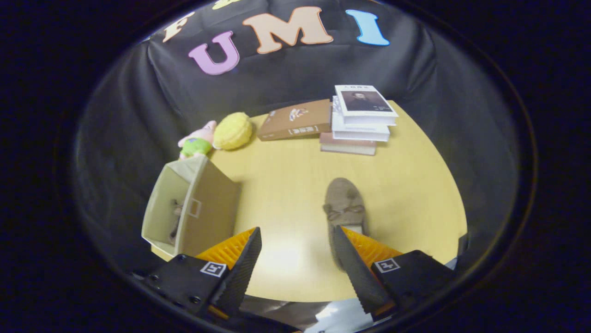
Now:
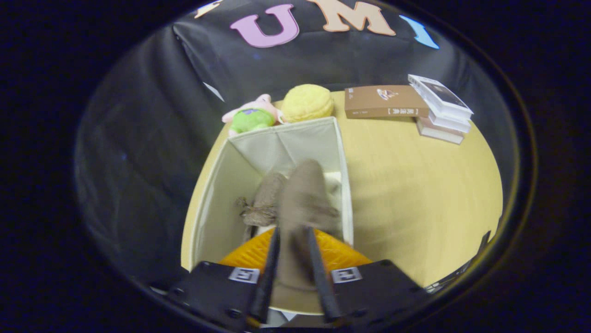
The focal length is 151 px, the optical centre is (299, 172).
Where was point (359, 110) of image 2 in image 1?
[267, 134]
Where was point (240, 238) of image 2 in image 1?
[175, 226]
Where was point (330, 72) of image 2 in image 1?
[269, 94]
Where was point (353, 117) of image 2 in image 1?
[265, 139]
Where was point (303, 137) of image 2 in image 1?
[197, 166]
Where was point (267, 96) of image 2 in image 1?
[212, 122]
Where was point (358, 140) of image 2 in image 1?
[260, 161]
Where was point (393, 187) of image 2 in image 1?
[271, 200]
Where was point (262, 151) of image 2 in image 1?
[185, 174]
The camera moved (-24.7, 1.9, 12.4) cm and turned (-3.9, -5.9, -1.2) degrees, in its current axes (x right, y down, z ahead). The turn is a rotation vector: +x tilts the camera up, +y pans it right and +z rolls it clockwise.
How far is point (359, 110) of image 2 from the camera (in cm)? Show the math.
In image 1: (267, 134)
Lens distortion: too large to triangulate
Estimated depth ≈ 40.6 cm
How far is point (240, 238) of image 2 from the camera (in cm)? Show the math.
In image 1: (175, 226)
Lens distortion: too large to triangulate
Estimated depth ≈ 25.1 cm
